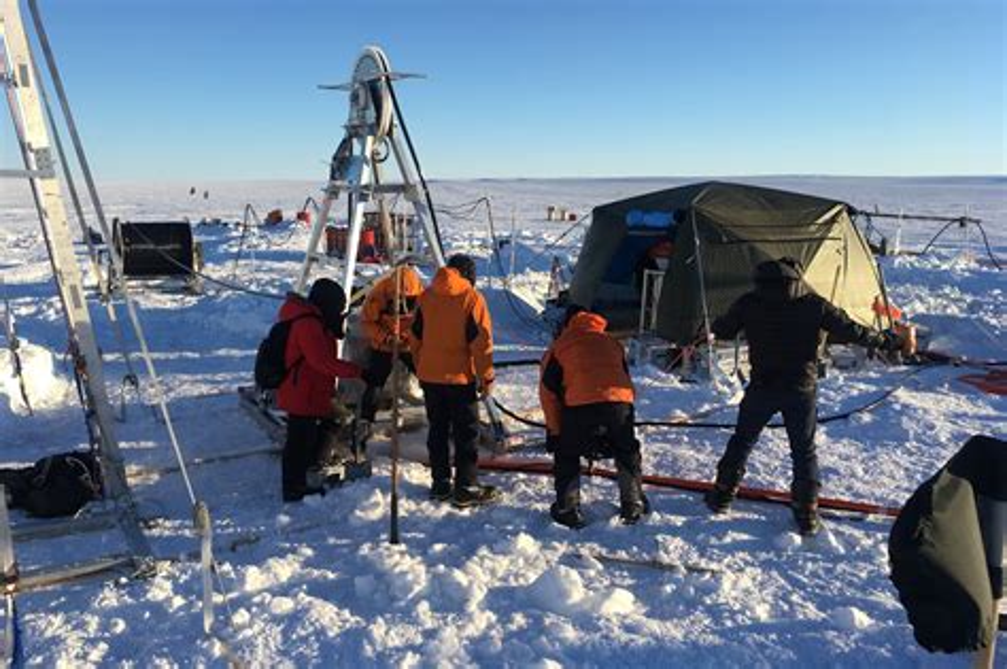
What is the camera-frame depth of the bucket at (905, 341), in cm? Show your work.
Opposite edges: (905, 323), (906, 355)
Actual size across the view: about 21.9 cm
Apparent size = sqrt((906 - 905)^2 + (355 - 323)^2) = 32 px
Focal length: about 840 px
Depth = focal length * actual size / apparent size = 840 * 21.9 / 32 = 574.9 cm
